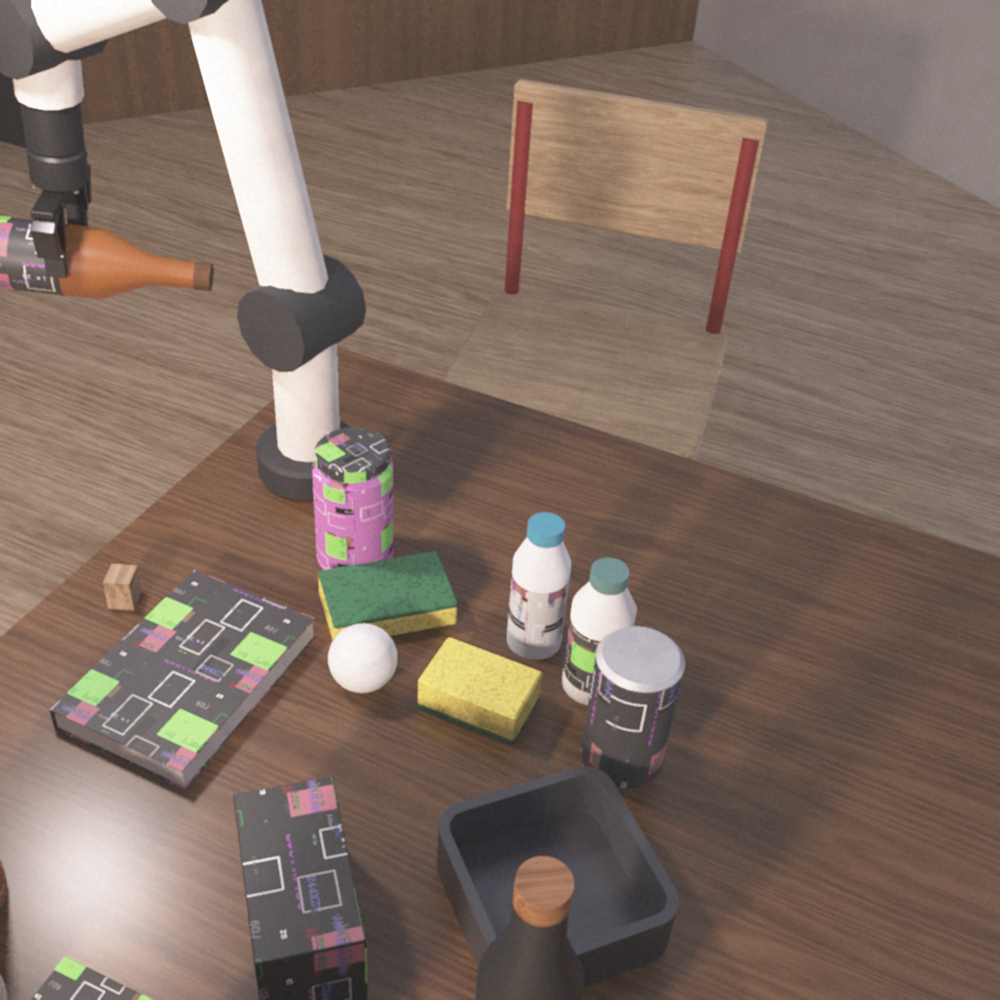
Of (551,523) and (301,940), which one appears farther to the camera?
(551,523)

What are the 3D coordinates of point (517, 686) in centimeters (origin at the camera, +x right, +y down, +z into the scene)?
(1.4, 15.1, 96.6)

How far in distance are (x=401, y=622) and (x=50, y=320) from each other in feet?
7.208

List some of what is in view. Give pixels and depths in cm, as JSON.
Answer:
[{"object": "block", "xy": [122, 586], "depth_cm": 103.8}]

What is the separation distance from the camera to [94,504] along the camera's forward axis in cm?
239.3

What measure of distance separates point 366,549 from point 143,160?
295.6 cm

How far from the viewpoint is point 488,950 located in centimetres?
66.2

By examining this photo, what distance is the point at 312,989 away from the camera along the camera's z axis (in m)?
0.760

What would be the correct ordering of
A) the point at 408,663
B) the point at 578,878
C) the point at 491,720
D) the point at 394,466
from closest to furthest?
the point at 578,878 < the point at 491,720 < the point at 408,663 < the point at 394,466

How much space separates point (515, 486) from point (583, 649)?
0.296 metres

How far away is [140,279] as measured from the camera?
1274mm

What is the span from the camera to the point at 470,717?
37.95 inches

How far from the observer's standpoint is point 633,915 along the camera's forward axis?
0.848m

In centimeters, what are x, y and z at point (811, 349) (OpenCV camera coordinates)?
(78.7, -38.0, 301.7)

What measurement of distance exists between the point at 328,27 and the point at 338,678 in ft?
11.671

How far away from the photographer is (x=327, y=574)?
3.501 feet

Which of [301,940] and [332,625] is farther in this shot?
[332,625]

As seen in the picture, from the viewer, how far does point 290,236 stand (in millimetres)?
1042
